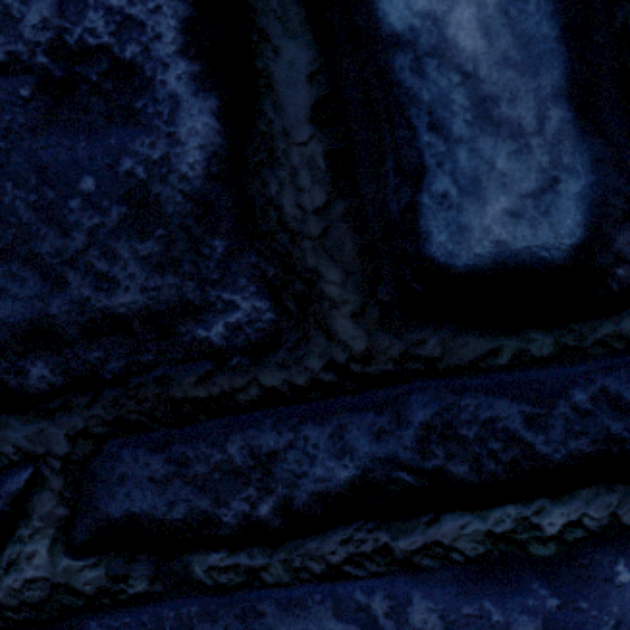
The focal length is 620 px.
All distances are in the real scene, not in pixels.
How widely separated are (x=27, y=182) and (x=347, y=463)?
20.5 inches

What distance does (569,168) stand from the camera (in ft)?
2.26

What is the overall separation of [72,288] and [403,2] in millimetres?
526

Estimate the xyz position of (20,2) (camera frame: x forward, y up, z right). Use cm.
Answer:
(71, 38, -35)

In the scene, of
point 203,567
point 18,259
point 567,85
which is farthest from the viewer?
point 203,567

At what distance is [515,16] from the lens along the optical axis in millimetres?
660

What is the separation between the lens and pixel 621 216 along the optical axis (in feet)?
2.28

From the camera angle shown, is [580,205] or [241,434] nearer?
[580,205]

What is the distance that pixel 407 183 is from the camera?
2.34ft

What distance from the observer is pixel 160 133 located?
73cm

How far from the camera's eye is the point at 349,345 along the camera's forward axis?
0.76 m

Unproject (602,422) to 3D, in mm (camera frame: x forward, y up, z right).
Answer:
(746, -125, 349)

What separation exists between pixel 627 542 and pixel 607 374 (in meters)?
0.21

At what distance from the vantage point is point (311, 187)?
72 centimetres

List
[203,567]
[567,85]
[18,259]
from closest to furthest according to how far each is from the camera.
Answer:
[567,85], [18,259], [203,567]

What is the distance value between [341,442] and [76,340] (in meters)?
0.35

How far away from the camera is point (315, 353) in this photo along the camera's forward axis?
0.76 metres

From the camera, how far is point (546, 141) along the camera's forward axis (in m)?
0.69

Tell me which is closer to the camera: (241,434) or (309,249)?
(309,249)

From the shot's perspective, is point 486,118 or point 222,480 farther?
point 222,480

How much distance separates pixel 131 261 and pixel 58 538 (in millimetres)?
370

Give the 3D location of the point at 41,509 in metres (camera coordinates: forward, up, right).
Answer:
(0.84, -0.24, -0.34)

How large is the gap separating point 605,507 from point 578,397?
0.46 ft
